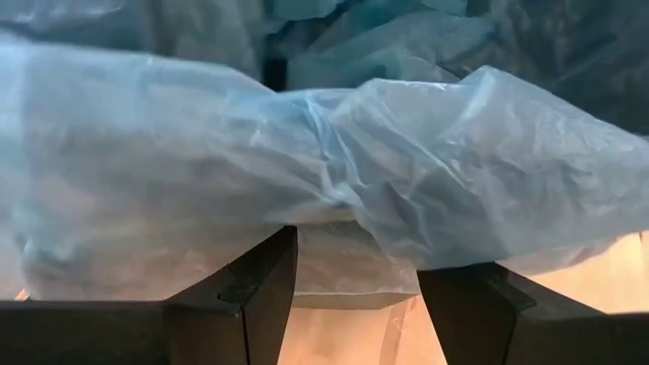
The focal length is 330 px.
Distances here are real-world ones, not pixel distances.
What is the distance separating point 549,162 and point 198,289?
3.13 inches

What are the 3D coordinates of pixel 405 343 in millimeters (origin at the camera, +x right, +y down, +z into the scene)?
(77, 156, 323)

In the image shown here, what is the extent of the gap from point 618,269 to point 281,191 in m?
0.474

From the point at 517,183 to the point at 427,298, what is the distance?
41mm

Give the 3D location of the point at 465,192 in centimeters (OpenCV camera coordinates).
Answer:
(3.1, 0.1, 7.3)

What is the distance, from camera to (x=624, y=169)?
72 millimetres

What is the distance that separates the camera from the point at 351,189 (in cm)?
7.8

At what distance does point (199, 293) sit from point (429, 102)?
6.5 cm

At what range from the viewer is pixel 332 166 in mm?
79

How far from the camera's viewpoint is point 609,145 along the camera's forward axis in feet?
0.237

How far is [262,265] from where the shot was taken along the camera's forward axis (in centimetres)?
7.6

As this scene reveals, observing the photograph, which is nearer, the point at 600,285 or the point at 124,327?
the point at 124,327

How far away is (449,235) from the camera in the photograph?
0.076 m

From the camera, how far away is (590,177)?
73 millimetres

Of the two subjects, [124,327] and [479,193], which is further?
[479,193]

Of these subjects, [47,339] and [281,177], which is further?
[281,177]

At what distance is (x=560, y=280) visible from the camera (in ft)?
1.209

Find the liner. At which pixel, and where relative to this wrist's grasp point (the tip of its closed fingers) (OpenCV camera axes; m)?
(335, 173), offset (-0.008, -0.022, -0.030)
